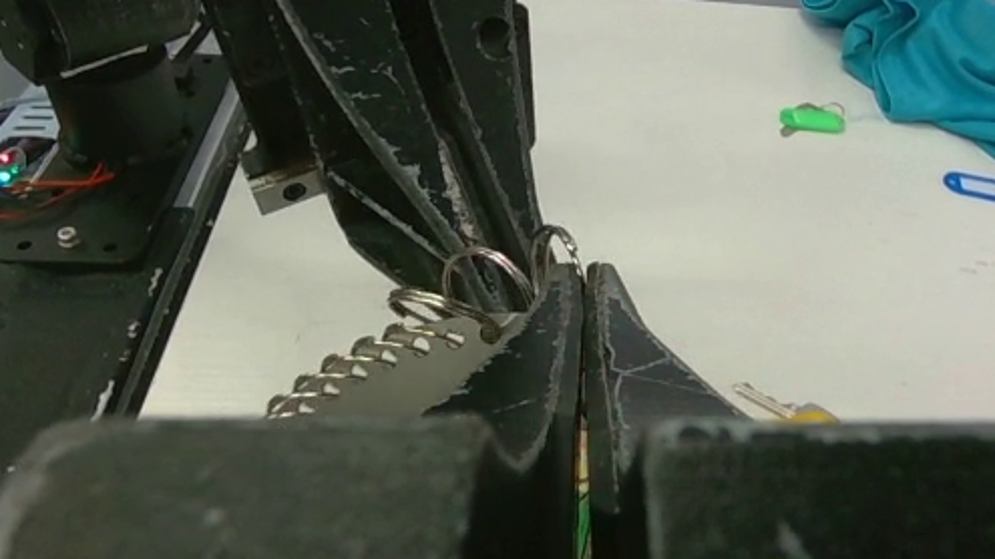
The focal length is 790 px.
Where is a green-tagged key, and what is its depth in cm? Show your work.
Location: (813, 119)
Opposite edges: (778, 120), (845, 117)
Span in pixels = sqrt((845 - 778)^2 + (120 - 117)^2) = 67 px
True span: about 5.2 cm
Distance = focal length * true span / span in pixels = 790 * 5.2 / 67 = 61.3 cm
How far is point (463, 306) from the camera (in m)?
0.167
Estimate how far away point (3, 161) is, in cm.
42.8
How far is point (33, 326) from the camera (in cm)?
36.2
